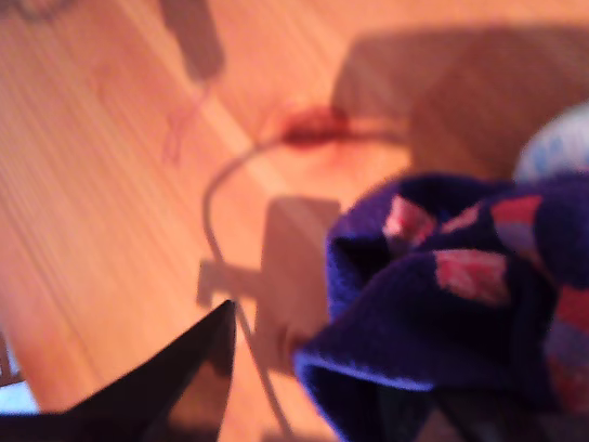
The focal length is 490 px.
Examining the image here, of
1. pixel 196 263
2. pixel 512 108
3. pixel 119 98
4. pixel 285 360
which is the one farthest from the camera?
pixel 119 98

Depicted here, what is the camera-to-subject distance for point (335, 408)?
0.360 feet

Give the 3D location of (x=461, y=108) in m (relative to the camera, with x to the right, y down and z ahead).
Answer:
(0.052, -0.035, 0.154)

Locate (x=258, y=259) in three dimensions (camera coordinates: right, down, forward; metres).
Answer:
(-0.014, 0.015, 0.190)

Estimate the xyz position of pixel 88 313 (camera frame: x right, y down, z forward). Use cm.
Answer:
(-9.9, 4.4, 23.7)

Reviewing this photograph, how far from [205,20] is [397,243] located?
136mm

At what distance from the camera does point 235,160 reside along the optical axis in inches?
7.76

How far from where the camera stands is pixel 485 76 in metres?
0.15

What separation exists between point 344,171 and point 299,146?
21 mm

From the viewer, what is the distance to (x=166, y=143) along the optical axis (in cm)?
21.6

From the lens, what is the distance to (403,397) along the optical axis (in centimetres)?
10.2

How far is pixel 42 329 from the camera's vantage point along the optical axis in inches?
9.99

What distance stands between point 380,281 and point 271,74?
0.12 metres

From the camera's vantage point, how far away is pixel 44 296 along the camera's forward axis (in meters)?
0.25

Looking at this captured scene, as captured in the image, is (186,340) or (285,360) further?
(285,360)

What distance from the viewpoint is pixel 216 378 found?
0.11 meters

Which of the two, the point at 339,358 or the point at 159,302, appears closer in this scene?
the point at 339,358

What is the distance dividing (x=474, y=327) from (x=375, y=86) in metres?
0.10

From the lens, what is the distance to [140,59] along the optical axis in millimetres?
226

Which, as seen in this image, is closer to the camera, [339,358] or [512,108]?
[339,358]

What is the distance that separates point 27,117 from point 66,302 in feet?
0.34

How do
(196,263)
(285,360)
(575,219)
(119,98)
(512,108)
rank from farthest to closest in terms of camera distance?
(119,98), (196,263), (285,360), (512,108), (575,219)

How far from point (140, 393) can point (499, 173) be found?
0.12m
